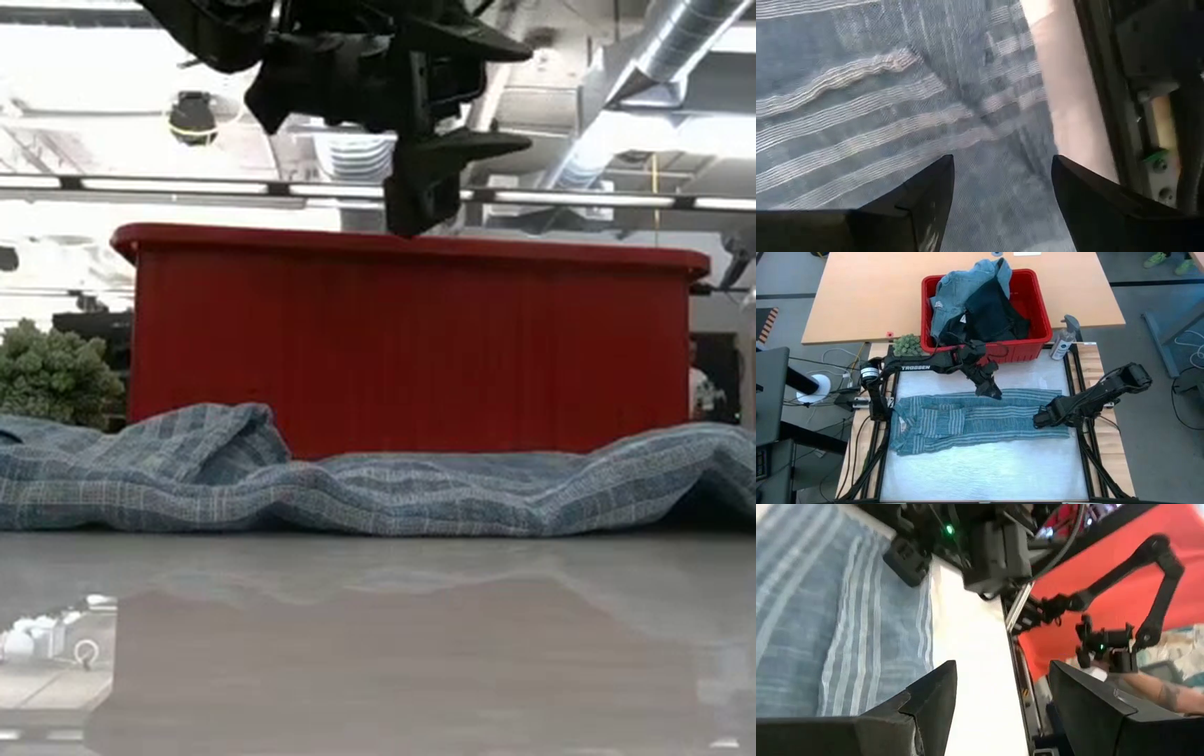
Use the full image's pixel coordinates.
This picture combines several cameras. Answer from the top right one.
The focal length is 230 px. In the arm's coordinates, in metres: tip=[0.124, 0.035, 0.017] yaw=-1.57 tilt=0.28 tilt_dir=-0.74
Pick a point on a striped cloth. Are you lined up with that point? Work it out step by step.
Striped cloth: at (896, 91)
Spot straight below the gripper: (994, 155)
Error right in the image ~ -0.050 m
Error up in the image ~ 0.035 m
Image right, in the arm's axes = (cos(yaw), sin(yaw)) = (cos(-1.57), sin(-1.57)) = (0.001, -1.000)
Image up, in the arm's axes = (-sin(yaw), cos(yaw)) = (1.000, 0.001)
Move = error right * image right + error up * image up = -0.050 * (0.001, -1.000) + 0.035 * (1.000, 0.001) = (0.035, 0.050) m
Target = tip + move = (0.124, 0.035) + (0.035, 0.050) = (0.159, 0.085) m
Length of the move = sqrt(0.035**2 + 0.050**2) = 0.061 m
Lined up (within 0.02 m)? 0.061 >= 0.02, so no
